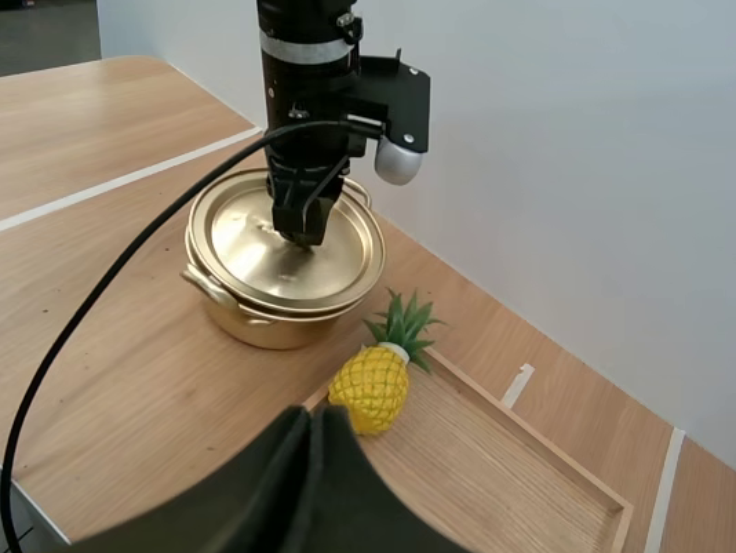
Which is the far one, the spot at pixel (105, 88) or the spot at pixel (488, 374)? the spot at pixel (105, 88)
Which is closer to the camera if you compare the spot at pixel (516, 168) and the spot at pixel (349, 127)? the spot at pixel (349, 127)
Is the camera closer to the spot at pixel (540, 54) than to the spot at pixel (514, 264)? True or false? true
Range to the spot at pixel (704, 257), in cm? 46.2 centimetres
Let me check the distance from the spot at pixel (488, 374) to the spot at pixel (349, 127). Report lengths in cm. 29.7 centimetres
